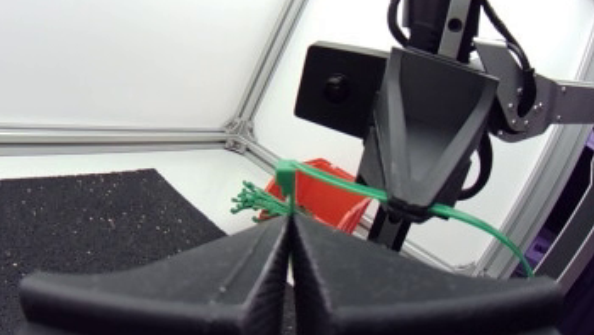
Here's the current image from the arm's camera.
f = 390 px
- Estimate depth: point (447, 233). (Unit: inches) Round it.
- Roughly 32 in.
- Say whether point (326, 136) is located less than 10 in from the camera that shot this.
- no
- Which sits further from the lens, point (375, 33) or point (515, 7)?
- Point (375, 33) is further.
